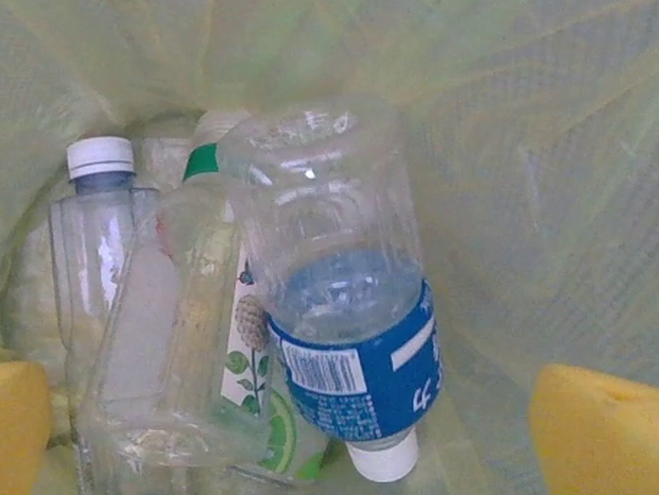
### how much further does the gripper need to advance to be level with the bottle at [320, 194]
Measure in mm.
91 millimeters or so.

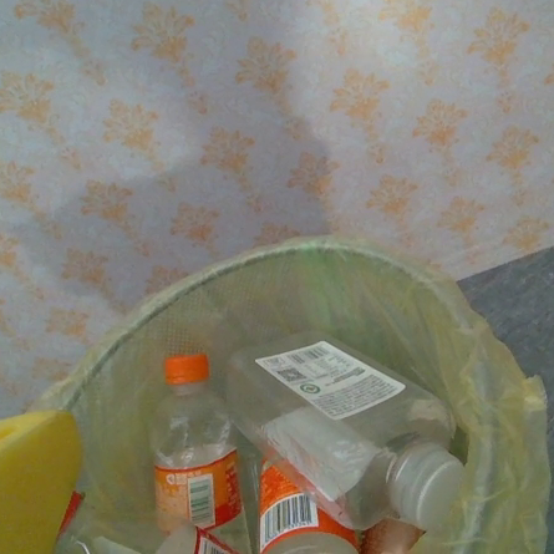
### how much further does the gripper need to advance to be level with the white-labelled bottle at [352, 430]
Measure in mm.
126 millimeters or so.

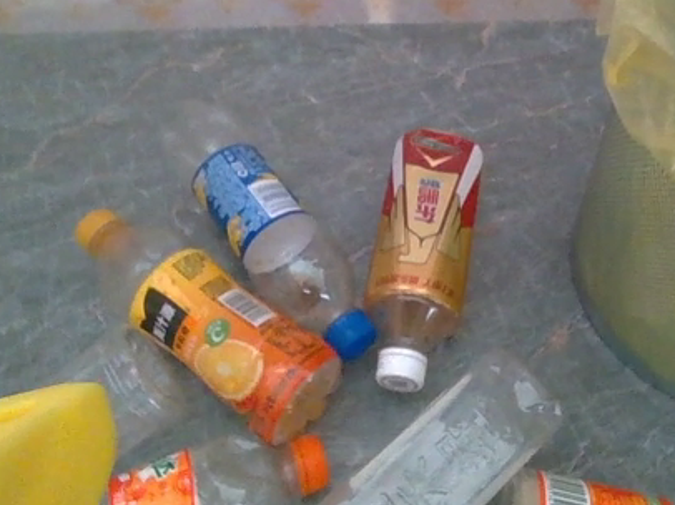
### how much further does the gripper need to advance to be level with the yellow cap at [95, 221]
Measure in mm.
307 millimeters or so.

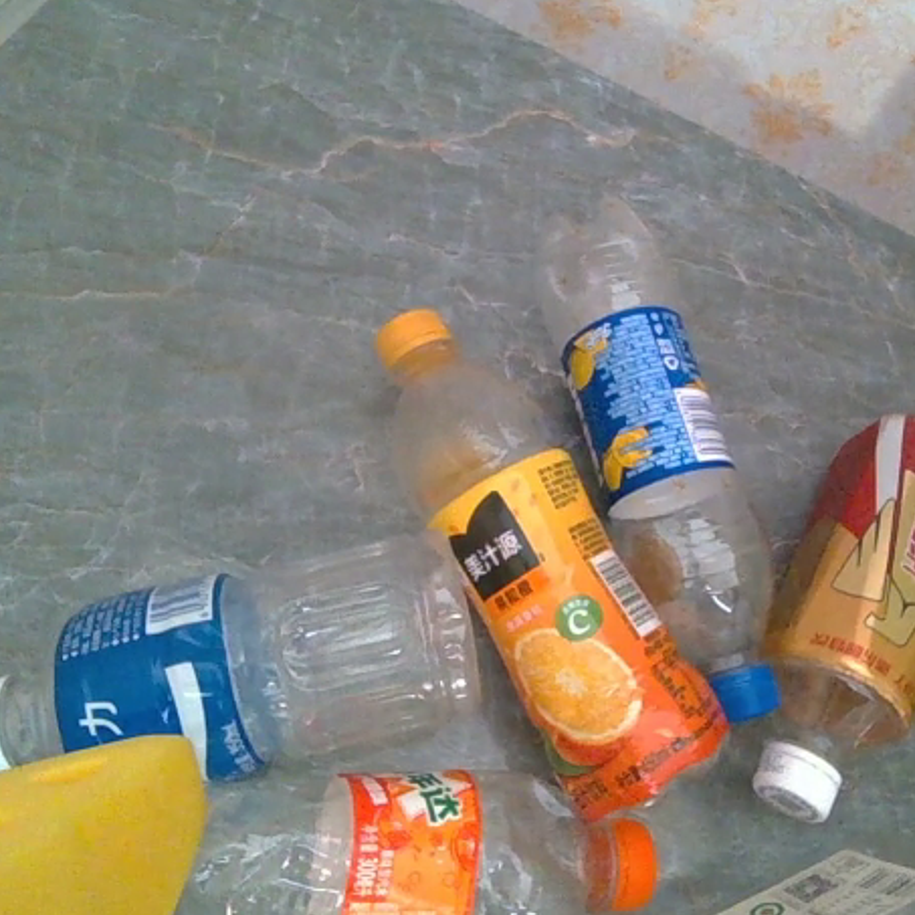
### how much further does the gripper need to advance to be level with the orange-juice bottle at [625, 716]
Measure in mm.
134 millimeters or so.

